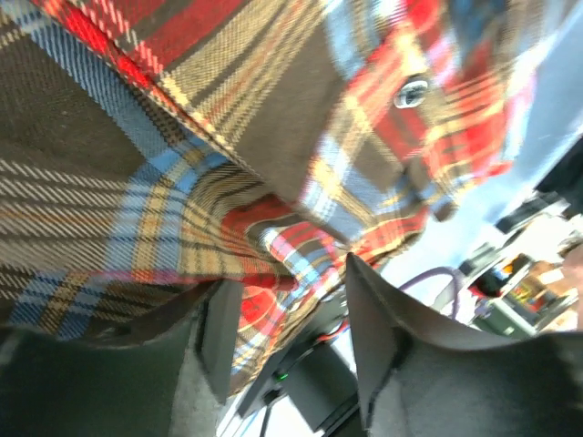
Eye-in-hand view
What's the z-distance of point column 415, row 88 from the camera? 5.4 in
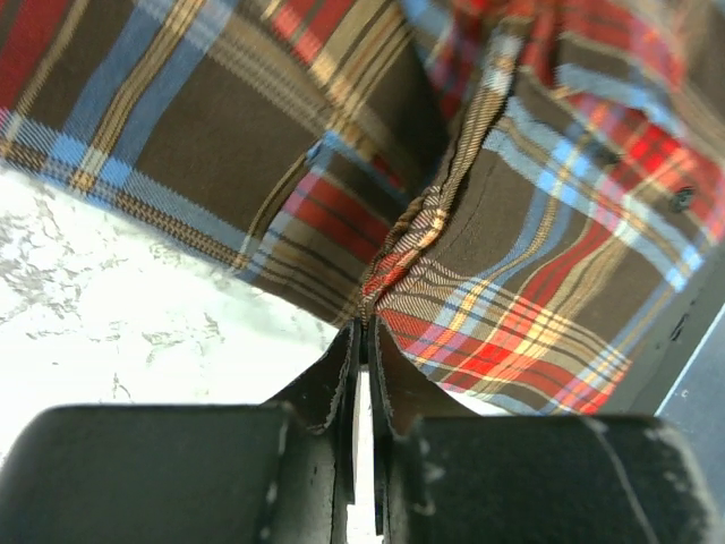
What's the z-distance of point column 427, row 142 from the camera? 6.8 in
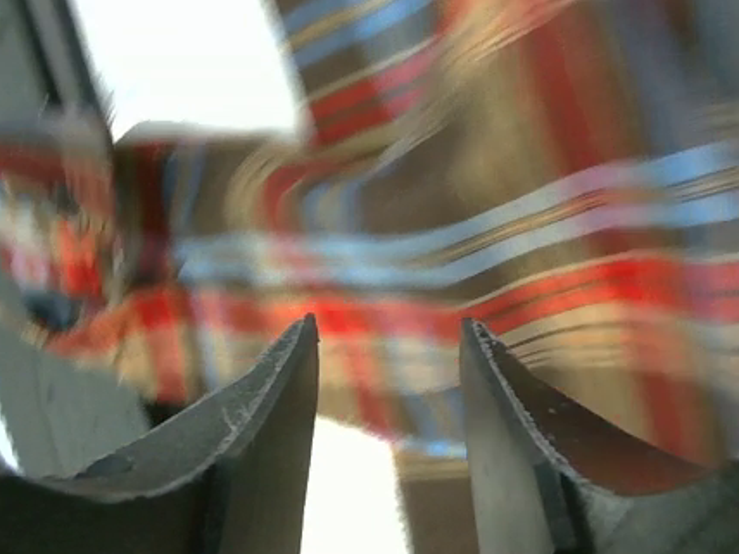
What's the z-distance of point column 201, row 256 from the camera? 12.1 in
